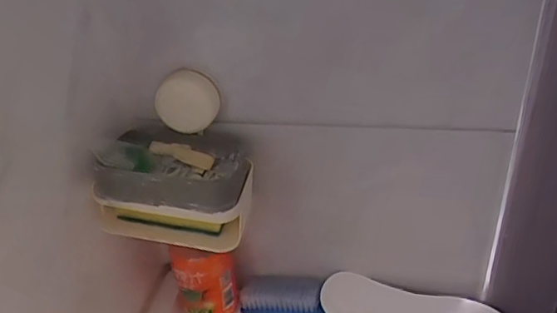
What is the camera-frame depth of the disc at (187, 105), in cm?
45.9
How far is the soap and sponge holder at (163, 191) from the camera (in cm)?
46.7
